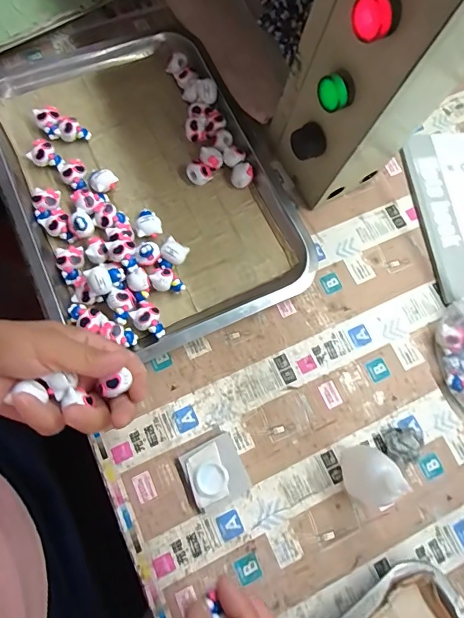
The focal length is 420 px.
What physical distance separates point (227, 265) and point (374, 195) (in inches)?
7.32

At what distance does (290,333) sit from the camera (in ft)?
1.38

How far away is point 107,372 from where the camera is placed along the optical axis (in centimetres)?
29.7

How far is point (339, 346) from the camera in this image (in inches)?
16.72

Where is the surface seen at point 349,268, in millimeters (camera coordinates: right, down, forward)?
(122, -43, 443)

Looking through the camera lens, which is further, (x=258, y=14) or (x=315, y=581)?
(x=258, y=14)

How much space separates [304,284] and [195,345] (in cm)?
12.0

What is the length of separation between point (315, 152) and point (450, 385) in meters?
0.26

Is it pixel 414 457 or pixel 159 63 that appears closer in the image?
pixel 414 457

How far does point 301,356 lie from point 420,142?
28.5 centimetres

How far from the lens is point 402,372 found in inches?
16.94

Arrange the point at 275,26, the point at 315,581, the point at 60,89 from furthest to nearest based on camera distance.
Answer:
the point at 275,26 → the point at 60,89 → the point at 315,581

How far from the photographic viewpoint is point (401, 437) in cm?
40.2

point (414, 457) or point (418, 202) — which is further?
point (418, 202)

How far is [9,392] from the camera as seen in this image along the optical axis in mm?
288

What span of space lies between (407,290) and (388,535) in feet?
0.75

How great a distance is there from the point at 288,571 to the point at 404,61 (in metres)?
0.40

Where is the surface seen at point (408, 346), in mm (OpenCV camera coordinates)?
(174, 36, 435)

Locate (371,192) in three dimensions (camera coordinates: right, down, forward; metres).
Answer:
(0.153, -0.130, 0.464)

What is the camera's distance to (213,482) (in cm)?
37.0

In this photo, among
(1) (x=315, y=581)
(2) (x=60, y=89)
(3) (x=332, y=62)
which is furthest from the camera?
(2) (x=60, y=89)

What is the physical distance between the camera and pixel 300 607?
374 millimetres

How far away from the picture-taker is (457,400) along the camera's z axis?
0.42m
